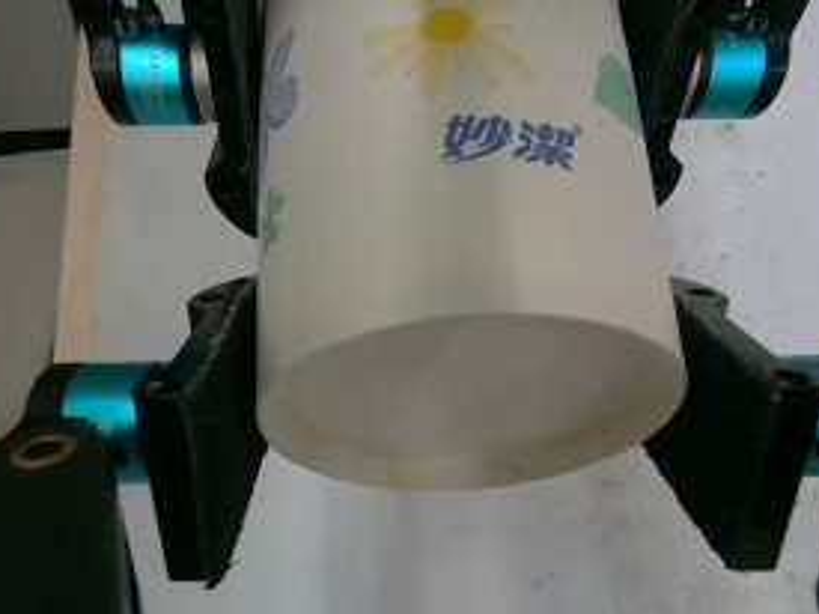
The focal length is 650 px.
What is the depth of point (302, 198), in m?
0.07
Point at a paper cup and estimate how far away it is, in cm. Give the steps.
Location: (472, 365)
Edges: (260, 244), (662, 244)
Size in pixels = 662 - 260 = 402 px
True size: about 4.8 cm
Distance from the camera = focal length * true size / size in pixels = 650 * 4.8 / 402 = 7.8 cm
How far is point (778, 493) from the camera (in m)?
0.08
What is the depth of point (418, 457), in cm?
9.6
